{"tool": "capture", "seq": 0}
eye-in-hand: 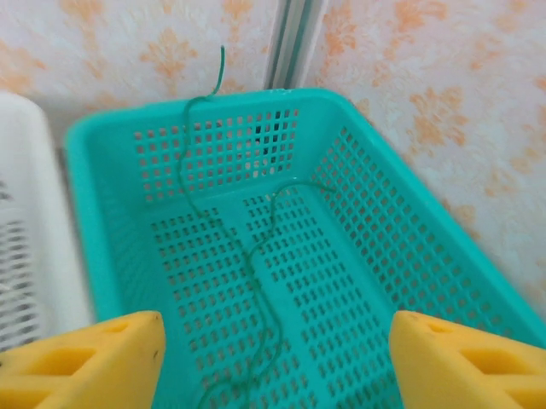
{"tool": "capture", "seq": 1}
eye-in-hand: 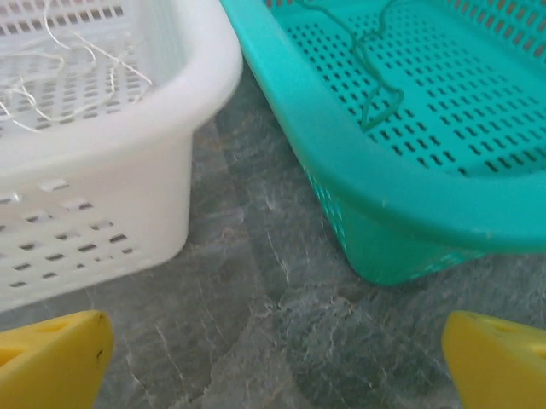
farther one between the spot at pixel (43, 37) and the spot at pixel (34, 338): The spot at pixel (43, 37).
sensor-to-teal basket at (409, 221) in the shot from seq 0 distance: 293 mm.
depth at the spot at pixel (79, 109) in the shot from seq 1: 239 mm.
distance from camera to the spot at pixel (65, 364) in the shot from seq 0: 72 mm.
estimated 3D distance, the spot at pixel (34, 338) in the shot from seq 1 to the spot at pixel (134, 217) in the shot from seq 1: 44 mm.
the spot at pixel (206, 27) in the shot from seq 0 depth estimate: 345 mm.
